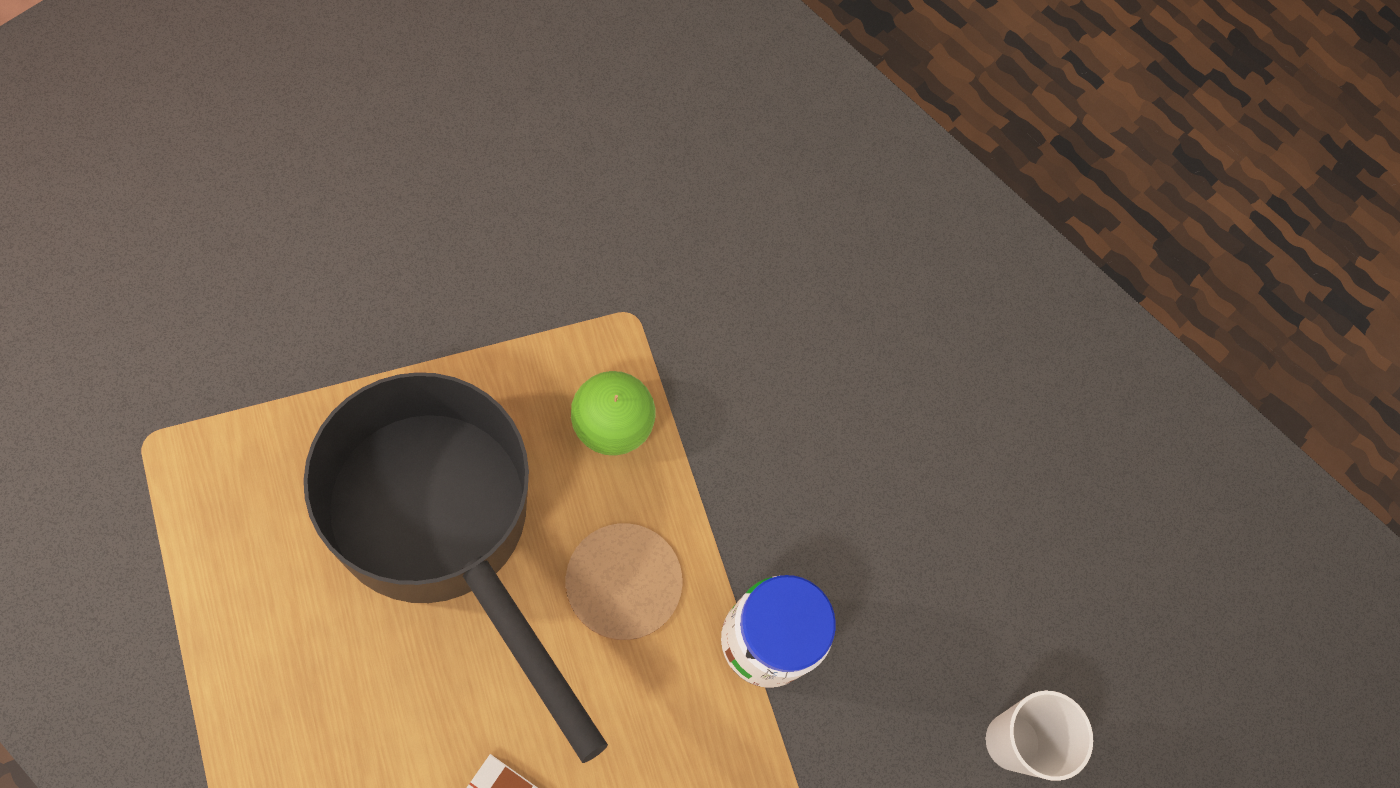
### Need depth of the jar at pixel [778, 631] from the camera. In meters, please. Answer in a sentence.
The jar at pixel [778, 631] is at a depth of 0.912 m.

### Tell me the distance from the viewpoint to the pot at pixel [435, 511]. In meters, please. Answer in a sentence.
The pot at pixel [435, 511] lies at roughly 1.006 m from the camera.

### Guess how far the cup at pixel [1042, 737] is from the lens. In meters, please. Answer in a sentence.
Along the camera's viewing axis, the cup at pixel [1042, 737] is 1.000 m out.

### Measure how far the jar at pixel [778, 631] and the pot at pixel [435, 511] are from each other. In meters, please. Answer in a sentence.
The real-world distance between the jar at pixel [778, 631] and the pot at pixel [435, 511] is approximately 0.309 m.

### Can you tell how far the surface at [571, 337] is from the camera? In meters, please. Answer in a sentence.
The surface at [571, 337] is at a depth of 1.079 m.

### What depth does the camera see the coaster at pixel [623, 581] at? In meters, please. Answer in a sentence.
The z-distance from the camera to the coaster at pixel [623, 581] is 1.006 m.

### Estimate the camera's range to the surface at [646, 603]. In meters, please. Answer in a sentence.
The z-distance from the camera to the surface at [646, 603] is 1.002 m.

